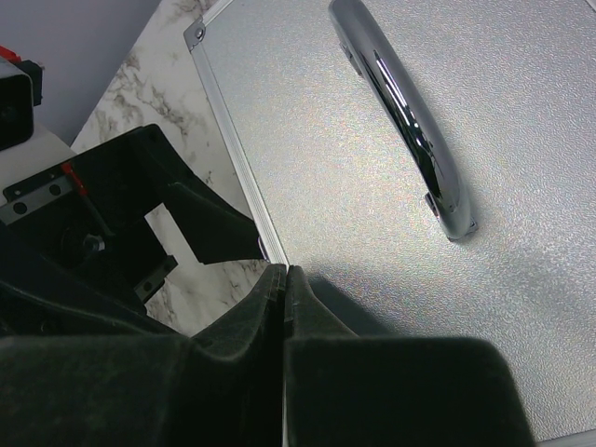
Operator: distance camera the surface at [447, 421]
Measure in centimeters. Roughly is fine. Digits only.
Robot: 3
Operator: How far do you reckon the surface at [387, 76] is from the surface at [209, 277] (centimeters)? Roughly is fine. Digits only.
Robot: 33
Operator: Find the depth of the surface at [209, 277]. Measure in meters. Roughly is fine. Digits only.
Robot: 0.39
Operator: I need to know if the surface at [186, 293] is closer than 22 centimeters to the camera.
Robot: No.
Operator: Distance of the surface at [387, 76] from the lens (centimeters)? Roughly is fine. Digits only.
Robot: 9
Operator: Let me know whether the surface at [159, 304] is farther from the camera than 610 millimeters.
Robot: No.
